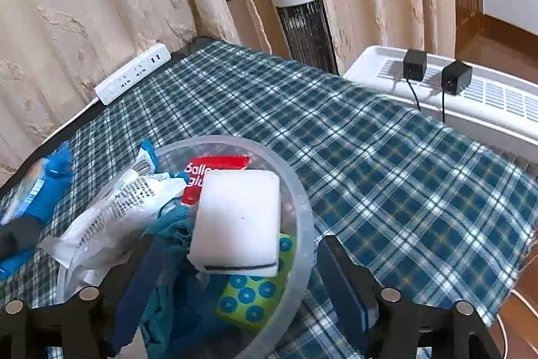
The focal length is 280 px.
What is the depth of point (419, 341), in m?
0.058
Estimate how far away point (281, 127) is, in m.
0.282
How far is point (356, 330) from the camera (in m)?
0.067
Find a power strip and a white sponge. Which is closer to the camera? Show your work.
Power strip: pixel (156, 55), depth: about 57.4 cm
White sponge: pixel (236, 232), depth: about 14.0 cm
Comparison: 14.0 < 57.4
Closer: white sponge
